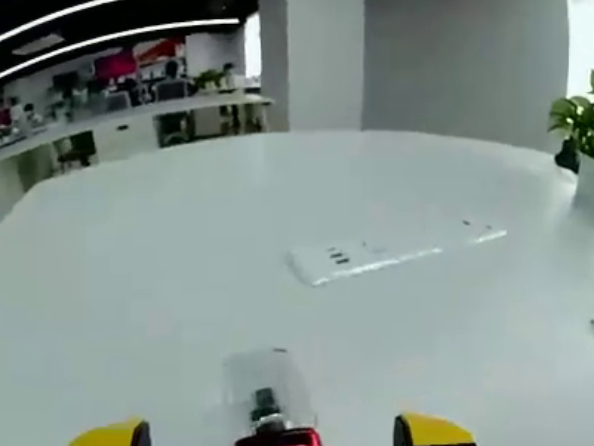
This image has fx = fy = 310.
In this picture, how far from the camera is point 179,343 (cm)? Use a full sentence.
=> The estimated depth of point 179,343 from the camera is 18.6 cm.
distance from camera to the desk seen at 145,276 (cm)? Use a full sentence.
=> Measured from the camera, the desk seen at 145,276 is 25.2 cm away.
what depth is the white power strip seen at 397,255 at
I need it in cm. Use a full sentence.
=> The distance between the lens and the white power strip seen at 397,255 is 29.0 cm.
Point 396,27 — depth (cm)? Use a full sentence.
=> In this image, the depth of point 396,27 is roughly 277.7 cm.
